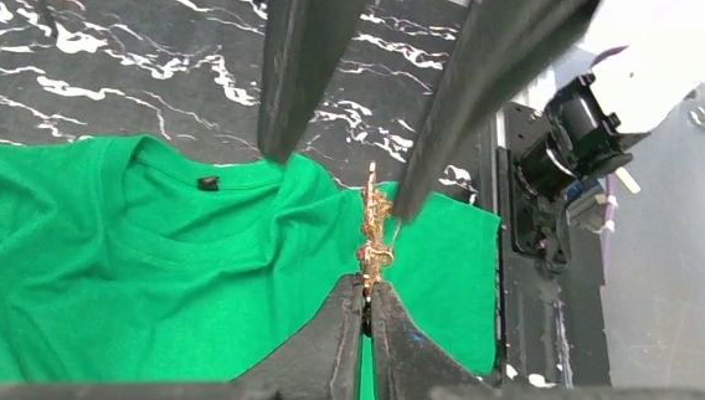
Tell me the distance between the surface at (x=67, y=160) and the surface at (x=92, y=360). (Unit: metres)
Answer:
0.160m
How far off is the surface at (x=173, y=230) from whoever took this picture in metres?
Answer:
0.440m
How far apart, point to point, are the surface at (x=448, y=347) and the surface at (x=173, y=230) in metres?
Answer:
0.255m
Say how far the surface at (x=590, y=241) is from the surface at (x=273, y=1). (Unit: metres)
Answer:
0.554m
